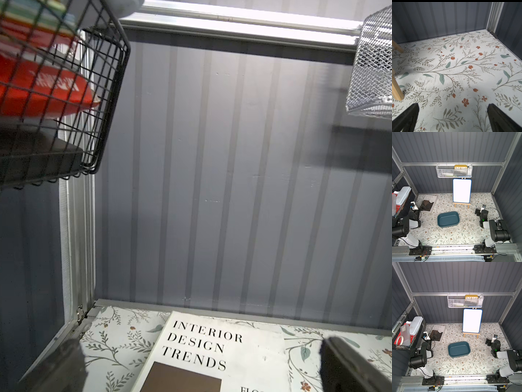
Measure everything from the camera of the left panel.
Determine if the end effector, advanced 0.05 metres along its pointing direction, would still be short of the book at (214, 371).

yep

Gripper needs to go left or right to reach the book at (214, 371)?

Right, I think.

